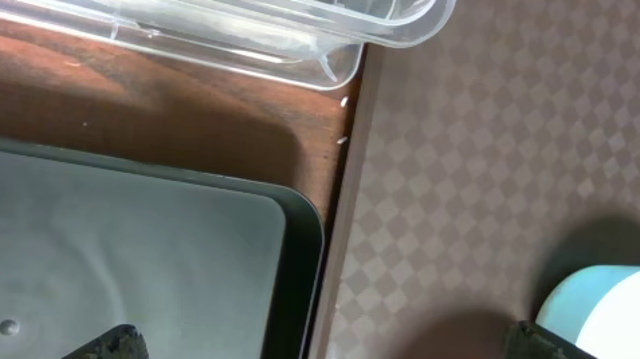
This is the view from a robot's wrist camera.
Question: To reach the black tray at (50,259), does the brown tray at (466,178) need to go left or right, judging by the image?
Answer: left

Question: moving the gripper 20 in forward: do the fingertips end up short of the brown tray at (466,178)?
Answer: No

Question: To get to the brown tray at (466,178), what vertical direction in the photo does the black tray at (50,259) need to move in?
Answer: up

